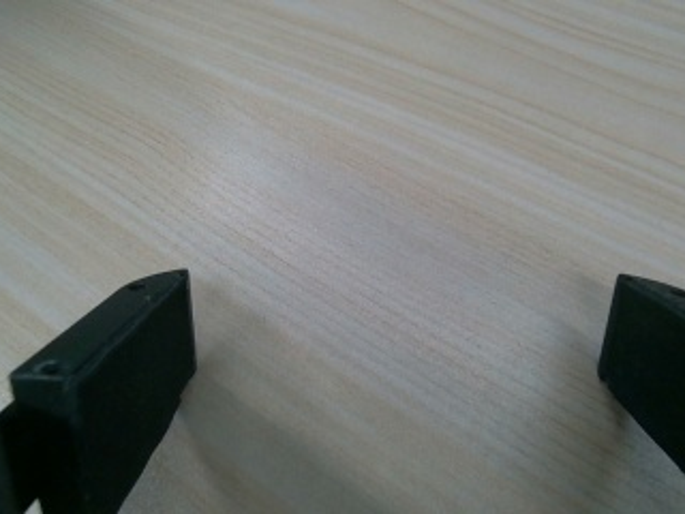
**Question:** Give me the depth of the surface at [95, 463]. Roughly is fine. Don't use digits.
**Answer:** Five centimetres.

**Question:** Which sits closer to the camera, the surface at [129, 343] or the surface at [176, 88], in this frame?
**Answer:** The surface at [129, 343].

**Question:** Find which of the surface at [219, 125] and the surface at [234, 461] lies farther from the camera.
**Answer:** The surface at [219, 125].

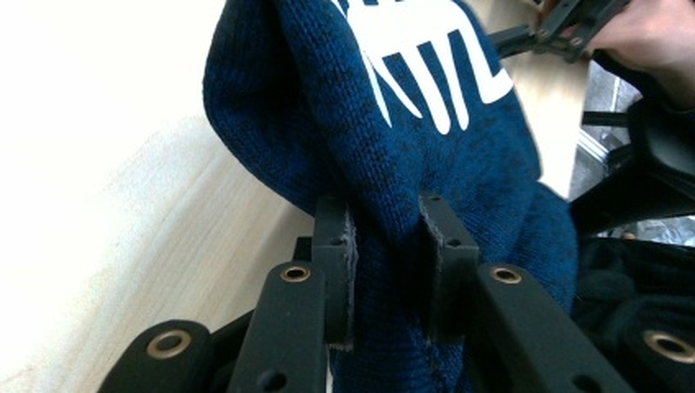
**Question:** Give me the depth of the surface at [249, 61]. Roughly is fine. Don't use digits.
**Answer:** Nine centimetres.

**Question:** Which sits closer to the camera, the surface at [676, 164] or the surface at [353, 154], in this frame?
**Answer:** The surface at [353, 154].

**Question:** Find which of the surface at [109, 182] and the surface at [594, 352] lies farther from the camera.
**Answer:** The surface at [109, 182].

